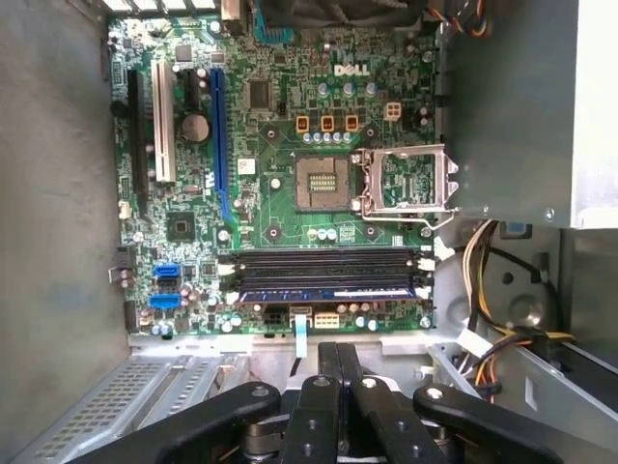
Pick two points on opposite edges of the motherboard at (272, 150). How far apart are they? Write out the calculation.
Actual size ~ 22.7 cm
Edges: (272, 39), (273, 335)
Apparent size = sqrt((273 - 272)**2 + (335 - 39)**2) = 296 px
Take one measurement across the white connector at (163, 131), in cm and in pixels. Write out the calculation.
Actual size ~ 8.5 cm
Edges: (161, 61), (166, 180)
Apparent size = sqrt((166 - 161)**2 + (180 - 61)**2) = 119 px
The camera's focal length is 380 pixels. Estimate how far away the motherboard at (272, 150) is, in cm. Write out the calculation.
Distance from the camera = focal length * actual size / apparent size = 380 * 22.7 / 296 = 29.1 cm
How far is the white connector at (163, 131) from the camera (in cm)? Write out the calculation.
Distance from the camera = focal length * actual size / apparent size = 380 * 8.5 / 119 = 27.1 cm
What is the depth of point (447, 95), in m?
0.29
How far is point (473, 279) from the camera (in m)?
0.30
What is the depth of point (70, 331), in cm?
23.6
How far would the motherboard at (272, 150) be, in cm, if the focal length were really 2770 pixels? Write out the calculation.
Distance from the camera = focal length * actual size / apparent size = 2770 * 22.7 / 296 = 212.4 cm
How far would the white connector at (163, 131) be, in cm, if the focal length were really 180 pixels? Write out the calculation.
Distance from the camera = focal length * actual size / apparent size = 180 * 8.5 / 119 = 12.9 cm
